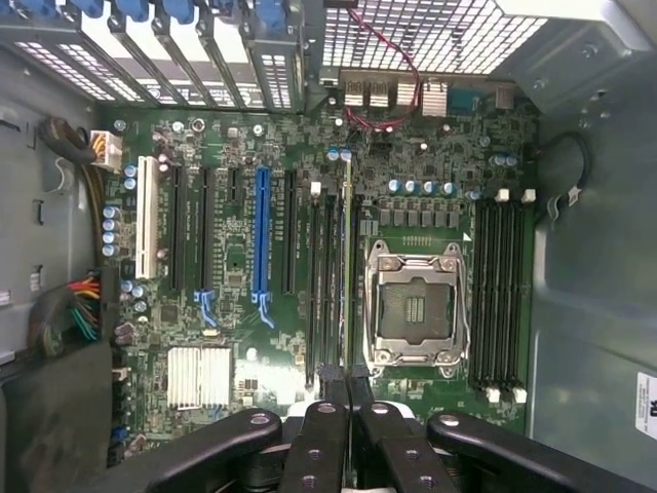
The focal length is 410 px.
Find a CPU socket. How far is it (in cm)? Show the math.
Position in the image: (416, 324)
Endpoints: (414, 364), (419, 255)
Size in the image = √((419 − 414)² + (364 − 255)²) = 109 px
Real size ≈ 8.2 cm
Depth = focal length × real size / size in the image = 410 × 8.2 / 109 = 30.8 cm
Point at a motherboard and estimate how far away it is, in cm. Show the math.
Position in the image: (283, 245)
Endpoints: (122, 282), (531, 263)
Size in the image = √((531 − 122)² + (282 − 263)²) = 409 px
Real size ≈ 30.4 cm
Depth = focal length × real size / size in the image = 410 × 30.4 / 409 = 30.5 cm
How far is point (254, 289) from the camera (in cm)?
29.2
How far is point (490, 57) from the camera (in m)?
0.242
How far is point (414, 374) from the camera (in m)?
0.307
